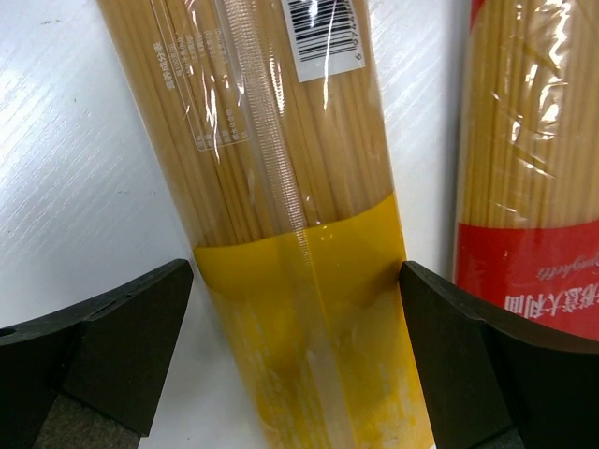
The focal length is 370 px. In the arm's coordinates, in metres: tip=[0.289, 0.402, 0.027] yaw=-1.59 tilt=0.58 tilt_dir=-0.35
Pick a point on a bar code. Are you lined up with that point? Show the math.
Bar code: at (323, 38)
Where the gripper would land: (293, 268)
Gap right in the picture: about 0.006 m
Gap up in the picture: about 0.082 m
Picture right, in the arm's axes = (cos(yaw), sin(yaw)) = (cos(-1.59), sin(-1.59)) = (-0.019, -1.000)
Picture up, in the arm's axes = (-sin(yaw), cos(yaw)) = (1.000, -0.019)
Move = gap right * picture right + gap up * picture up = 0.006 * (-0.019, -1.000) + 0.082 * (1.000, -0.019) = (0.082, -0.008) m
Goal = tip + move = (0.289, 0.402) + (0.082, -0.008) = (0.371, 0.394) m
Distance to move = sqrt(0.082^2 + (-0.008)^2) = 0.082 m
Lined up (within 0.02 m)? 0.082 >= 0.02, so no
